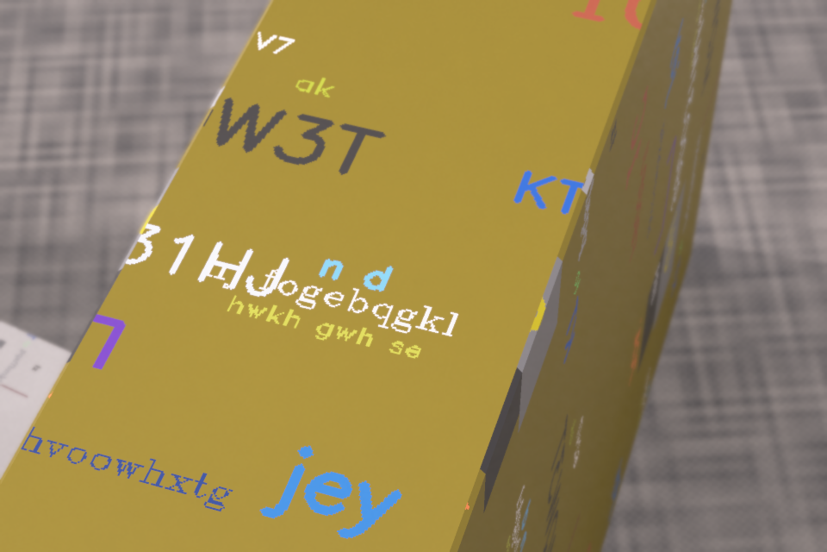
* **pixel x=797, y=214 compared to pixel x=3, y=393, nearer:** Pixel x=3, y=393
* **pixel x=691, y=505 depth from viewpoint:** 47 centimetres
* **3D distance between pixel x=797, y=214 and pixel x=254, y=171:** 29 centimetres
